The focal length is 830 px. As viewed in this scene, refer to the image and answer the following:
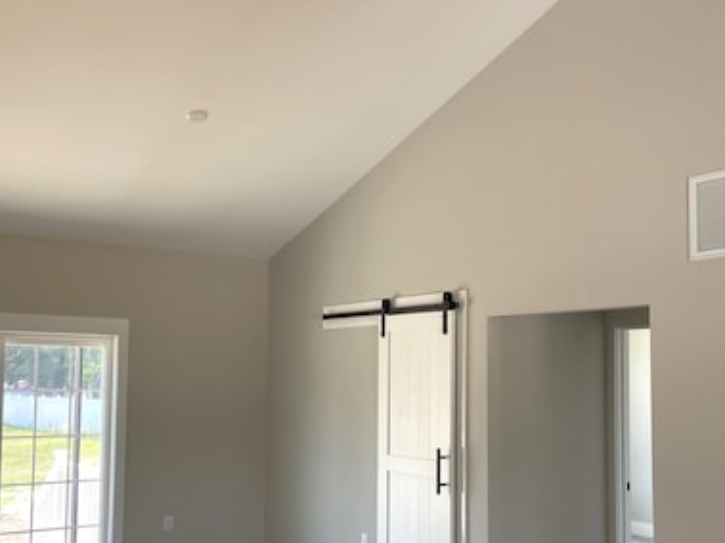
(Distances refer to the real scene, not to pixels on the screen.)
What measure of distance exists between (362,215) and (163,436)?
8.05ft

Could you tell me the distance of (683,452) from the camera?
161 inches

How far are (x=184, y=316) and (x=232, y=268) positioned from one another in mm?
622

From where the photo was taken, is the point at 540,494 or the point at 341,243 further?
the point at 341,243

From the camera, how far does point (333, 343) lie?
6604 mm

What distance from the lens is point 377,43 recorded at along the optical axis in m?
4.87

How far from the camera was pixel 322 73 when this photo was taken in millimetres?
5021

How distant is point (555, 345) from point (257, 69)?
2.60 metres

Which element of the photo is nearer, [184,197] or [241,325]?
[184,197]

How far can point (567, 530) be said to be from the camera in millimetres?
5483

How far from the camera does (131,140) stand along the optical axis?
5.32 metres

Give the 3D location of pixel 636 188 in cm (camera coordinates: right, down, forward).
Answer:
(144, -43, 447)

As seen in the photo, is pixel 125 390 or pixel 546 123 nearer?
pixel 546 123

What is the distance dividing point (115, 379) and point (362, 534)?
7.57 ft

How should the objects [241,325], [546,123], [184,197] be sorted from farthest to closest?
[241,325]
[184,197]
[546,123]

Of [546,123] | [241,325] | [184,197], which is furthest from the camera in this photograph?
[241,325]

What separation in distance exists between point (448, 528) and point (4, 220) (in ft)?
12.6

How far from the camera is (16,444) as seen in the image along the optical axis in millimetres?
6186

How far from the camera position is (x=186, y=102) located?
16.5 ft

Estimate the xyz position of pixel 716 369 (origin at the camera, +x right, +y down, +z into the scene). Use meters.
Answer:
(1.69, 0.47, 4.00)

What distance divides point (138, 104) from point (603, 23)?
268cm

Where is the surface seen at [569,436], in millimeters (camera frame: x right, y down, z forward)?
(1389, 1117, 5581)

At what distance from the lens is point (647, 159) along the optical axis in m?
4.44
